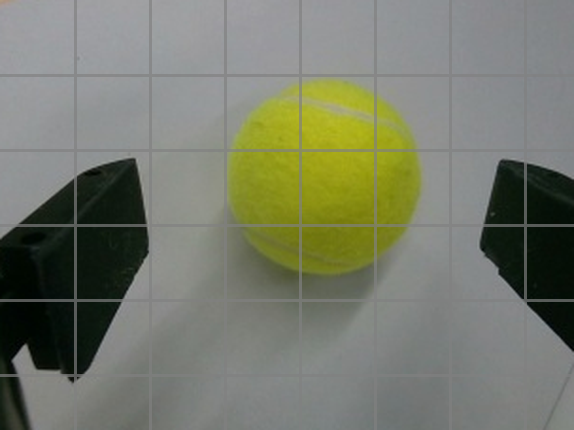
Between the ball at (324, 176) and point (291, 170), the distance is 0.9 centimetres.
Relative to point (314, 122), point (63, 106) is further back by 6.2 centimetres.
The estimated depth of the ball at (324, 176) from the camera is 11.4 centimetres.
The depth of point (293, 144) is 11.7 centimetres.
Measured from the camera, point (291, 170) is 11.6 centimetres away.
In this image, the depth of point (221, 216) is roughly 16.8 centimetres.
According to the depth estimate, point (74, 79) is 18.7 centimetres from the camera.
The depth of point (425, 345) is 15.8 centimetres.
